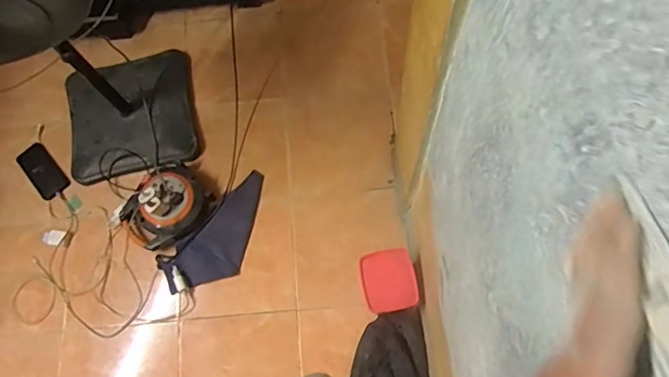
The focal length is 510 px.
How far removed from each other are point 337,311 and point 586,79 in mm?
1049

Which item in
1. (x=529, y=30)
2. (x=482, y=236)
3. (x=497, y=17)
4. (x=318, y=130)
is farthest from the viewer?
(x=318, y=130)

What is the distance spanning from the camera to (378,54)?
1511mm

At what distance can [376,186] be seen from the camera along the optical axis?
140.2cm

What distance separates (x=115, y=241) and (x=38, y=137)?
1.419ft

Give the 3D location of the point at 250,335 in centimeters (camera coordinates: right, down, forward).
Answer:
(-21.4, 37.3, 129.6)

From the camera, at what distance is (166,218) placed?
1324mm

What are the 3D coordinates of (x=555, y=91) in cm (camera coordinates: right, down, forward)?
(15.5, -6.8, 35.8)

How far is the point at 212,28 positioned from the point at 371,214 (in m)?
0.779

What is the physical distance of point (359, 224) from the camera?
4.507 feet

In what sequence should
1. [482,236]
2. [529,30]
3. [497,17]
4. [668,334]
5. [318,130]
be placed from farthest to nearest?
1. [318,130]
2. [482,236]
3. [497,17]
4. [529,30]
5. [668,334]

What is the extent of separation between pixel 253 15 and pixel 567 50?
1385 millimetres

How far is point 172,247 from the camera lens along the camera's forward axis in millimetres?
1355

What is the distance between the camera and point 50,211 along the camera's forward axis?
4.676 feet

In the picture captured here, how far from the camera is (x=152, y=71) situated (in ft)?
4.992

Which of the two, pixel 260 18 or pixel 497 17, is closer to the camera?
pixel 497 17

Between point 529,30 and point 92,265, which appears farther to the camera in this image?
point 92,265

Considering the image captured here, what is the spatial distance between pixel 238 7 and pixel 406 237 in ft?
2.863

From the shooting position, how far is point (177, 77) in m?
1.524

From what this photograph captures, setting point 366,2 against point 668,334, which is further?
point 366,2

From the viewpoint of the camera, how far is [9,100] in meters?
1.442

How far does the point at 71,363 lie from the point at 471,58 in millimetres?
1262

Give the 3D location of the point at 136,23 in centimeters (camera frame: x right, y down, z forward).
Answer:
(-61.6, -51.5, 159.1)
